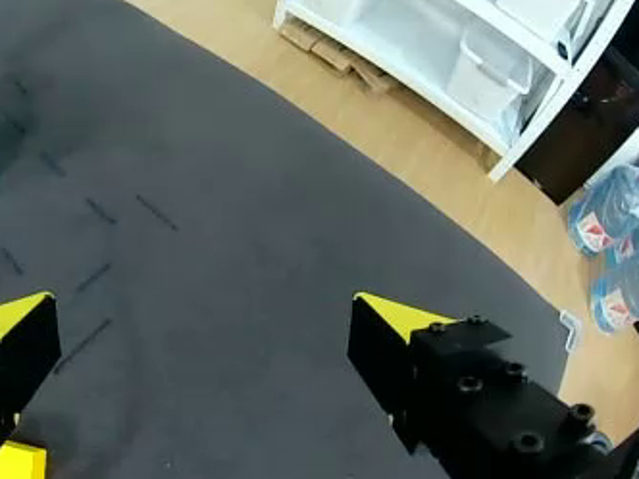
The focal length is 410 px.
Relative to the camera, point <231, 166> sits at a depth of 1.1 ft.
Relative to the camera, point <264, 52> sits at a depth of 4.8 ft.
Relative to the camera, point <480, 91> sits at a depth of 4.4 ft.
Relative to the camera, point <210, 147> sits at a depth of 1.1 ft.
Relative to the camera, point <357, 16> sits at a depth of 4.7 ft.
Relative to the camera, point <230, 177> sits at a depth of 1.1 ft.
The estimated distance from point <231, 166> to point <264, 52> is 4.3 ft.
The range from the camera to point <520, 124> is 4.8 ft.
